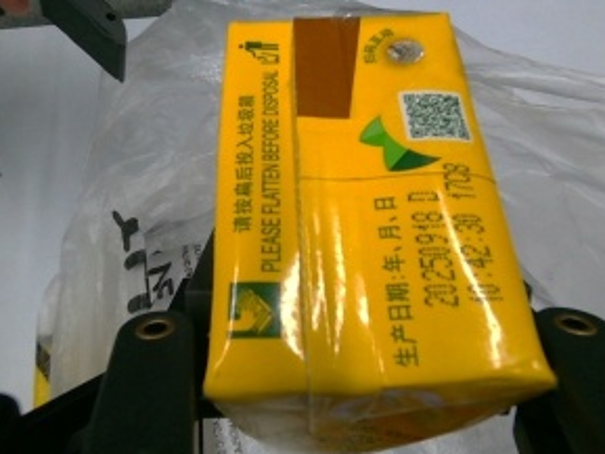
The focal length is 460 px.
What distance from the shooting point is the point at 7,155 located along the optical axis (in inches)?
9.89

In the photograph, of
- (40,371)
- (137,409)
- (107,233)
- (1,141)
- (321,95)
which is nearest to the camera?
(137,409)

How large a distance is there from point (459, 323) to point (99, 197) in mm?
168

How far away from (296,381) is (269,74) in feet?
0.18

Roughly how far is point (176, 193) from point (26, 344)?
103 mm

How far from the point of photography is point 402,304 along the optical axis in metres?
0.07

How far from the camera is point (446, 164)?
76 millimetres

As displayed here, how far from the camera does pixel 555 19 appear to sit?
291 mm

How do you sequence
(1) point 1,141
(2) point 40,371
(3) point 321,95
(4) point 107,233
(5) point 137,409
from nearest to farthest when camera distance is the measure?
(5) point 137,409
(3) point 321,95
(2) point 40,371
(4) point 107,233
(1) point 1,141

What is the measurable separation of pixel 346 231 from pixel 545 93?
25.1 cm

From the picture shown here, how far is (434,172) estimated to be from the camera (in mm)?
75

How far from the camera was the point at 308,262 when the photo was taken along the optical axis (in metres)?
0.07

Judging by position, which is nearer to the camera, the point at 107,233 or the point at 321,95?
the point at 321,95

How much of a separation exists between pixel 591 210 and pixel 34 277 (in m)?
0.28

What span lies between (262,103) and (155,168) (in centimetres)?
12.2

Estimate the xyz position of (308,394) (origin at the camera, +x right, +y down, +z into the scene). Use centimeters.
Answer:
(0.1, 2.4, 6.5)

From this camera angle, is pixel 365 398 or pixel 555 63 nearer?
pixel 365 398

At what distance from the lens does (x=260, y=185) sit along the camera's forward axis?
77mm

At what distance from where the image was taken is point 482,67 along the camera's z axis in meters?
0.28

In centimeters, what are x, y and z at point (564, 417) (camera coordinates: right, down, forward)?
(3.5, 2.6, 6.2)

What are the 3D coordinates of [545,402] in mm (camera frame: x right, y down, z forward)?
(36, 26, 68)

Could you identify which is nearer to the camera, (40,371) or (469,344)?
(469,344)

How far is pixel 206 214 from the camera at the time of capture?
21.0cm
